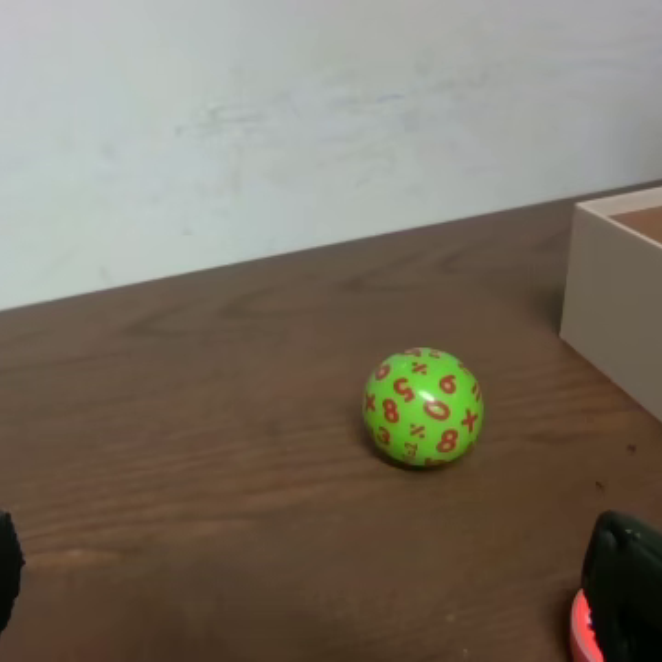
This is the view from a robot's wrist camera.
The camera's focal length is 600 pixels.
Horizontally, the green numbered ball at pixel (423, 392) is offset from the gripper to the right.
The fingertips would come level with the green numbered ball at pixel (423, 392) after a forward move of 7.6in.
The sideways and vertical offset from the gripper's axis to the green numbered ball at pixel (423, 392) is 2.7in right and 3.6in down.
